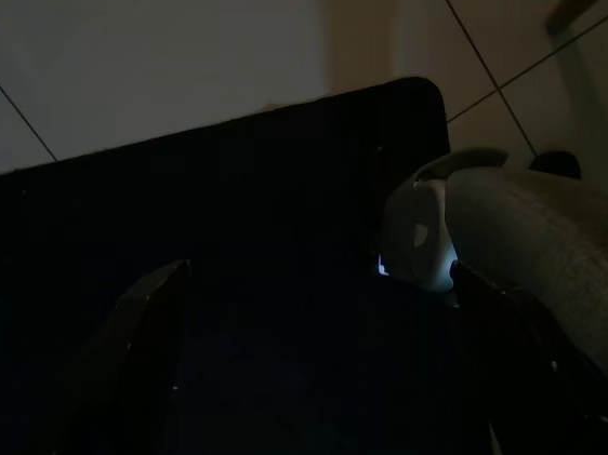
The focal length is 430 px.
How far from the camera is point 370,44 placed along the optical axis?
55.0 centimetres

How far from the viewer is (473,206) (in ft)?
0.76

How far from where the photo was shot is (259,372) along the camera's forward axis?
0.62 meters

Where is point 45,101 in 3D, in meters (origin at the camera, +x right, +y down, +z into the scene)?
(-0.351, -0.172, 0.564)

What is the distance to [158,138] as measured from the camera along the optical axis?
0.57 meters

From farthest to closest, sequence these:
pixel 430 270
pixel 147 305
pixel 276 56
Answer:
pixel 276 56 → pixel 430 270 → pixel 147 305

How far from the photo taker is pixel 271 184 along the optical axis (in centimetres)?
57.5

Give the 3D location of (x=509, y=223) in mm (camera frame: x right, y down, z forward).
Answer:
(94, -2, 198)

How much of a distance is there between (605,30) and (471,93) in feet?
0.61

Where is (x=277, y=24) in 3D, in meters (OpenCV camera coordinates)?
(-0.034, -0.263, 0.550)

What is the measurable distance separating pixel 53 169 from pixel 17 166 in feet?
0.17

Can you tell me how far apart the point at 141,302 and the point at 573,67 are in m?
0.67

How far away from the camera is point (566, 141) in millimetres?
597

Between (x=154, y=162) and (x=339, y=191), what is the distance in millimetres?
254

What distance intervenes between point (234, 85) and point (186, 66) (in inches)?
2.69

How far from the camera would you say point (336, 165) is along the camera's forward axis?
22.44 inches

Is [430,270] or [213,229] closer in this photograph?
[430,270]

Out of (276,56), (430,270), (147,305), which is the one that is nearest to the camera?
(147,305)

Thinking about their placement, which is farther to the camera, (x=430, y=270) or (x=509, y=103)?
(x=509, y=103)

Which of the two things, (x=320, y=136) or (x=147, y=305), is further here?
(x=320, y=136)

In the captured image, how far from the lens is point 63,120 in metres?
0.57

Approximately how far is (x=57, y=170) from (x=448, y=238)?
0.54m

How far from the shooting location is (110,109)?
0.57 m
